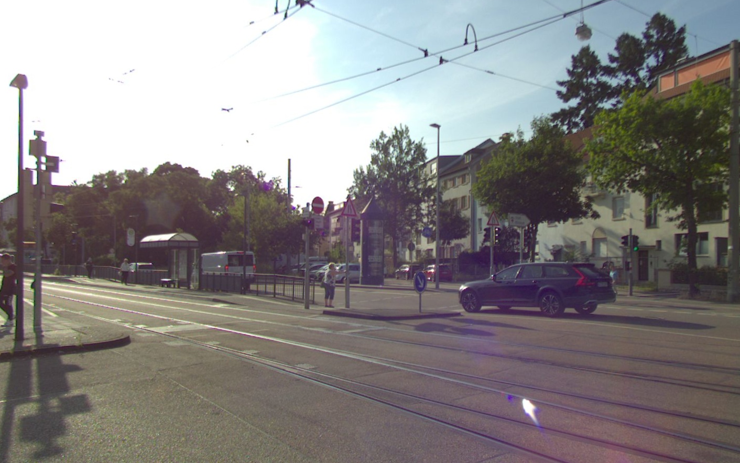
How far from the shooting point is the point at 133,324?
42.5 ft

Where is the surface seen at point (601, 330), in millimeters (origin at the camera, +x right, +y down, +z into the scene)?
(5141, 2132, 11746)

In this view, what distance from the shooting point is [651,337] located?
10.4 metres

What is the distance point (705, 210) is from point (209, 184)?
6256cm

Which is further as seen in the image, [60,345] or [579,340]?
[579,340]

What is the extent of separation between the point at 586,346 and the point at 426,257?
5910 cm

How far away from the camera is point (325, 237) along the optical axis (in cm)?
4362

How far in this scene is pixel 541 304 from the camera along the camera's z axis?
48.8ft

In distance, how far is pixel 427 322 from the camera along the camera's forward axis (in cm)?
1314

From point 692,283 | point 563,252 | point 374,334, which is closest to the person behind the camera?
point 374,334

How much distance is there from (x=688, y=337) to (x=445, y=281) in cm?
3725

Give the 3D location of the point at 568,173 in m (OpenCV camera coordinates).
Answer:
(12.96, -3.64, 34.97)

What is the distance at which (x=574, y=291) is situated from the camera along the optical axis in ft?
47.1

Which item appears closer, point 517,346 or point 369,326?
point 517,346

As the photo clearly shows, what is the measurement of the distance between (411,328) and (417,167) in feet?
160

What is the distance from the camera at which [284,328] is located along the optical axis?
12015 millimetres

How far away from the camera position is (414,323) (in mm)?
12983

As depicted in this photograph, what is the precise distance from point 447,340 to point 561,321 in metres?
4.71

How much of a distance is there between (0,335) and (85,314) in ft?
20.1

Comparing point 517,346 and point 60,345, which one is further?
point 517,346

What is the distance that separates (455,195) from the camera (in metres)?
66.4

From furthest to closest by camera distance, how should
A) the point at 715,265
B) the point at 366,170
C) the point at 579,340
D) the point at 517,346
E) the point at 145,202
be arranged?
1. the point at 366,170
2. the point at 145,202
3. the point at 715,265
4. the point at 579,340
5. the point at 517,346

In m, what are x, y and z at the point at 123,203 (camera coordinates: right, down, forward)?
(-27.19, -3.02, 56.84)
